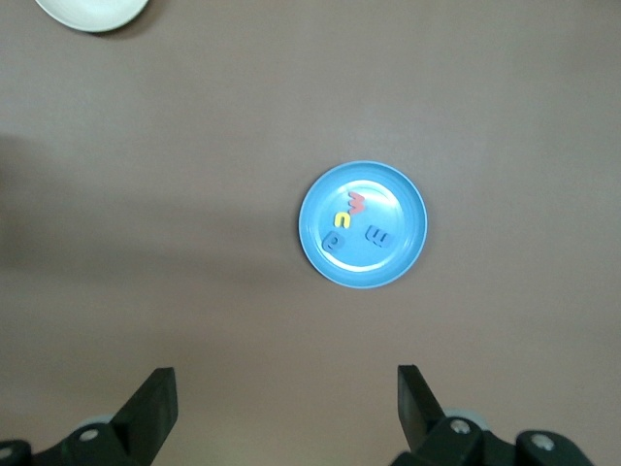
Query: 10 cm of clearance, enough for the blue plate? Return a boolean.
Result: False
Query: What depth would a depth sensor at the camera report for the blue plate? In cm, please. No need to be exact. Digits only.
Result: 59
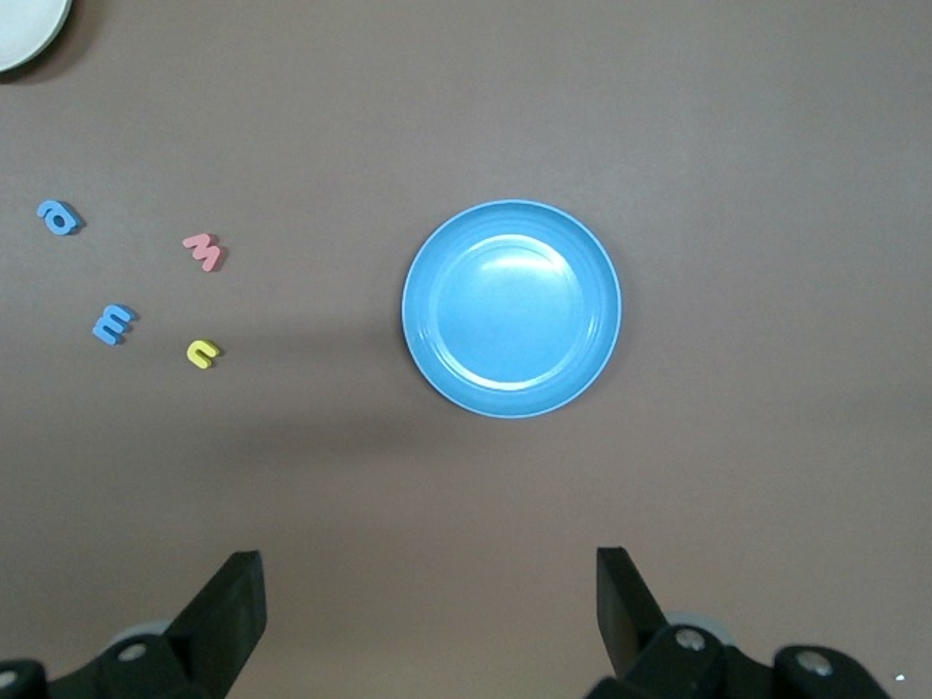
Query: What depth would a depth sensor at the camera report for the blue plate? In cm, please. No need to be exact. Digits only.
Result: 52
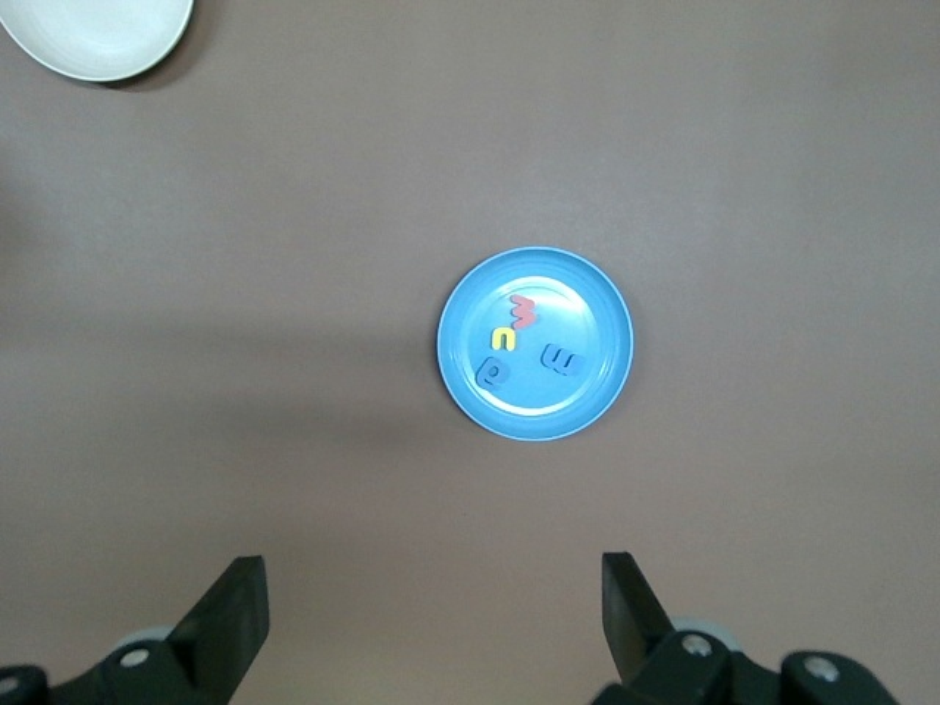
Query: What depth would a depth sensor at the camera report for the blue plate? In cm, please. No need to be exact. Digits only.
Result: 59
